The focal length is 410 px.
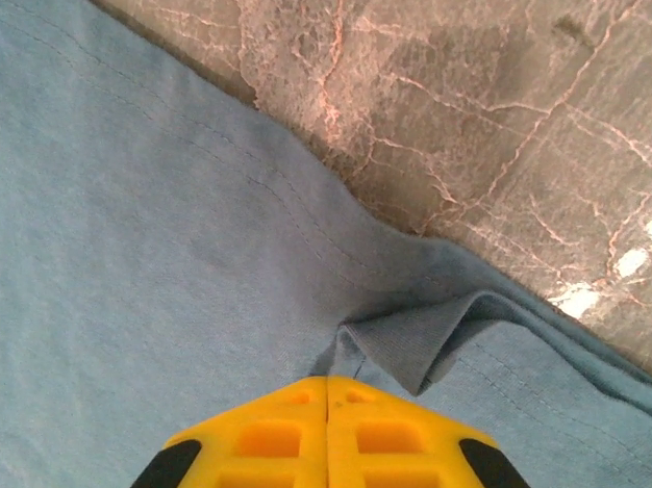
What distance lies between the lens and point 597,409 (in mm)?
106

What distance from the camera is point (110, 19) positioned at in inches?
4.32

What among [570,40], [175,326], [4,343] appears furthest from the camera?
[4,343]

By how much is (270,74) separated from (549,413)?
0.117 metres

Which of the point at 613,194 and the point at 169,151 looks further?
the point at 169,151

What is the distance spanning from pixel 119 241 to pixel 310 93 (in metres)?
0.083

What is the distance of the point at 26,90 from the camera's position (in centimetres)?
12.5

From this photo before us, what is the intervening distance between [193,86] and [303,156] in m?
0.036

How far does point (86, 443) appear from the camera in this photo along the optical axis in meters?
0.183

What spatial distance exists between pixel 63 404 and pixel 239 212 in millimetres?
133

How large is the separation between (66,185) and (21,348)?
0.085 meters

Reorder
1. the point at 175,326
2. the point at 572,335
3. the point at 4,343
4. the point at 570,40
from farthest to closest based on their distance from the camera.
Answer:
the point at 4,343
the point at 175,326
the point at 572,335
the point at 570,40

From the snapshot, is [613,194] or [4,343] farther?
[4,343]

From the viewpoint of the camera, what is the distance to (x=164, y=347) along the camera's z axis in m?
0.148

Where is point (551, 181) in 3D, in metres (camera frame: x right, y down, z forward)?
(0.053, -0.015, 0.094)

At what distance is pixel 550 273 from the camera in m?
0.101

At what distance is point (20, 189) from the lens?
14.1 centimetres

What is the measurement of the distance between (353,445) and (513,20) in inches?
3.51

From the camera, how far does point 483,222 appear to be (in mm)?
101

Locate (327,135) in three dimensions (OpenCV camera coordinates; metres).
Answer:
(0.000, -0.028, 0.105)

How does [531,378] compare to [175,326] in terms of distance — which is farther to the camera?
[175,326]

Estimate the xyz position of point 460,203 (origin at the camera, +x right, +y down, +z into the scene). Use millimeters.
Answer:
(34, -10, 101)

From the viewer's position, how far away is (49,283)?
0.502 feet
